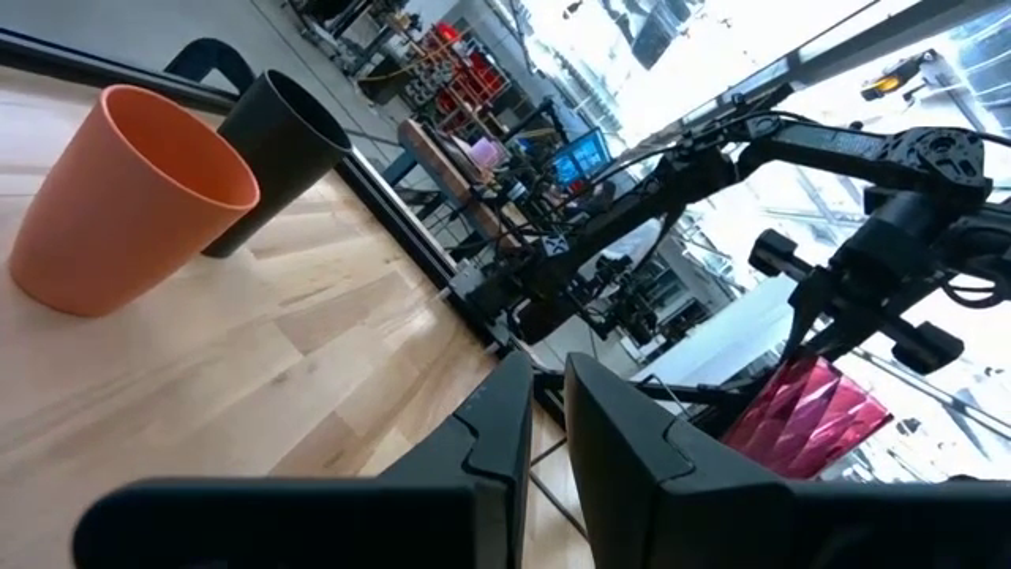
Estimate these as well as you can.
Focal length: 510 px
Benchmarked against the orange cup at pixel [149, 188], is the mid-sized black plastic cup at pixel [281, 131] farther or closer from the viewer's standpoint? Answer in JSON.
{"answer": "farther"}
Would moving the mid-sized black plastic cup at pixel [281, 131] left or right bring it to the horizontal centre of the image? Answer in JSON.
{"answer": "right"}
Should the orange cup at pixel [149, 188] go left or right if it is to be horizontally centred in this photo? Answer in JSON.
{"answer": "right"}
